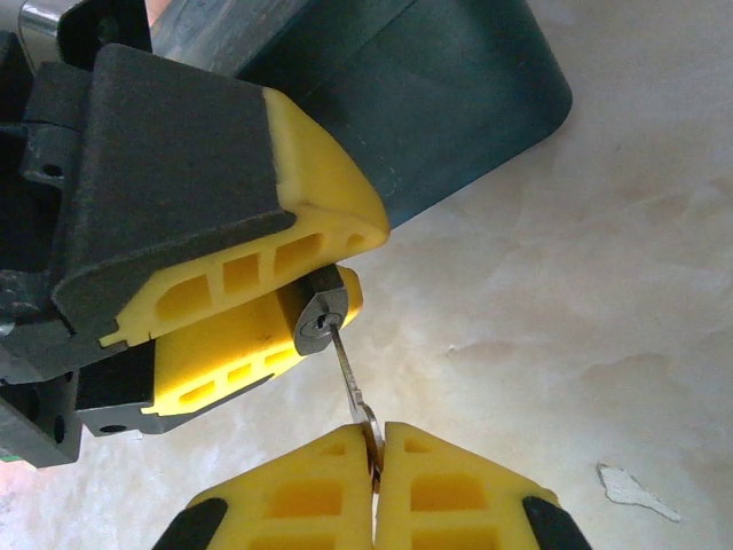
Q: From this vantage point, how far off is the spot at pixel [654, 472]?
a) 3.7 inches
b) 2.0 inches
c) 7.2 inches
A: a) 3.7 inches
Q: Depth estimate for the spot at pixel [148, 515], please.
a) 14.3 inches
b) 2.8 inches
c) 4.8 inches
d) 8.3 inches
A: d) 8.3 inches
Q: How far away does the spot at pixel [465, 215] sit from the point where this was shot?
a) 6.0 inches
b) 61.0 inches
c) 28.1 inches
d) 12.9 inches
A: a) 6.0 inches
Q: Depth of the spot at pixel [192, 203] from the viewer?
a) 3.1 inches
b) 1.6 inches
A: a) 3.1 inches
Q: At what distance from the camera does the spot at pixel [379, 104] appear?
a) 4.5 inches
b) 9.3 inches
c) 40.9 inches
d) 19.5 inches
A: a) 4.5 inches
